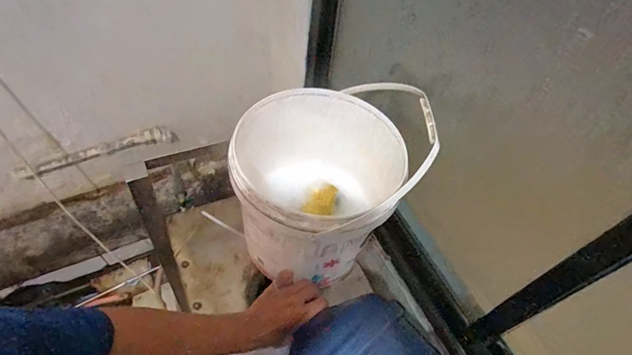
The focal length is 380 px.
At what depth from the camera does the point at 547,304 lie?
55.5cm

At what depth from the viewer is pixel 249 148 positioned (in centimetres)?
82.9

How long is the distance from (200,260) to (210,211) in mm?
137

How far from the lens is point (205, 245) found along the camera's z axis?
34.03 inches

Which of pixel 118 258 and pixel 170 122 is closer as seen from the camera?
pixel 170 122

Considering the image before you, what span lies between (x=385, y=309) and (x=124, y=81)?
0.881 m

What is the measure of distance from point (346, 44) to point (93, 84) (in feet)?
2.146

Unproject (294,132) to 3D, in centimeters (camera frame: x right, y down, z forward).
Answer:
(-4.6, -9.7, 81.2)

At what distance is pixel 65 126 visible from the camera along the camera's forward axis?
1.027 metres

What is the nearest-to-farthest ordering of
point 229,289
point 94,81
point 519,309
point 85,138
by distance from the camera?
point 519,309 < point 229,289 < point 94,81 < point 85,138

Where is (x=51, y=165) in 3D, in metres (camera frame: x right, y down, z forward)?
(-0.743, -0.034, 1.060)

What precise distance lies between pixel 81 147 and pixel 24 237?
381 millimetres

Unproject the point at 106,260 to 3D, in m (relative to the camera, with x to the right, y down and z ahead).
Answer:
(-0.802, 0.317, 1.447)

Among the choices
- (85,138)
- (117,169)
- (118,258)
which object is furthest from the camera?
(118,258)

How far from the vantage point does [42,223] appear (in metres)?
1.187

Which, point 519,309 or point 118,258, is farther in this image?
point 118,258

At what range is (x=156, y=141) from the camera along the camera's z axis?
3.844 ft

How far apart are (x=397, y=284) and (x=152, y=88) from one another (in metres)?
0.849

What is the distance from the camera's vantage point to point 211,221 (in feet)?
2.951

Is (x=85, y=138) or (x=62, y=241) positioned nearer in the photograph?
(x=85, y=138)

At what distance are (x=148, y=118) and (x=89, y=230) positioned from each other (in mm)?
496

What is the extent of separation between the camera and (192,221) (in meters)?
0.890

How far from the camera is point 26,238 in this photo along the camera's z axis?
1.197 meters
